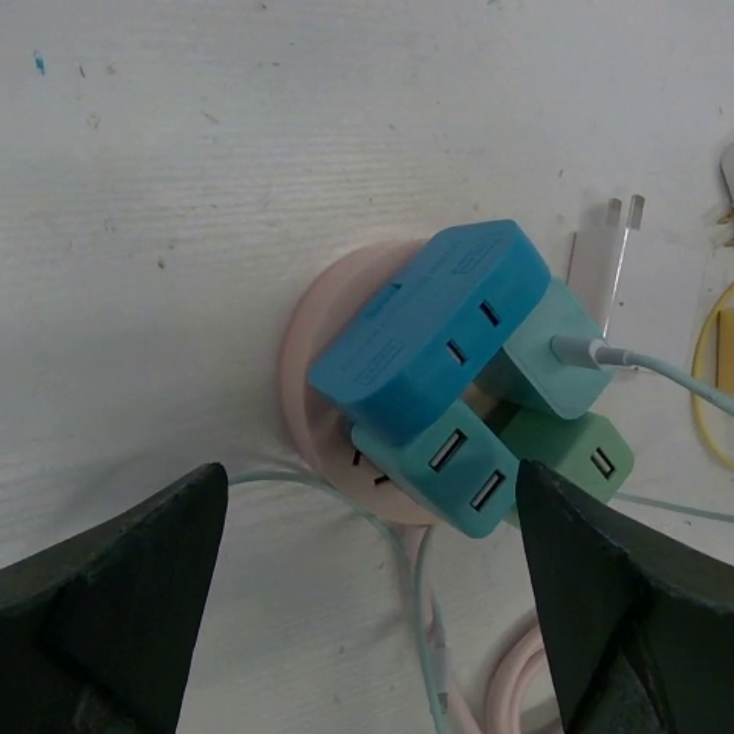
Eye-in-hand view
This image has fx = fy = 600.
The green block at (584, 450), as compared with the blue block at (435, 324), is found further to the right in the image.
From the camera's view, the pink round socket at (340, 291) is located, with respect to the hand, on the left.
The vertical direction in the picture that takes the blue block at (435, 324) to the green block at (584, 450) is down.
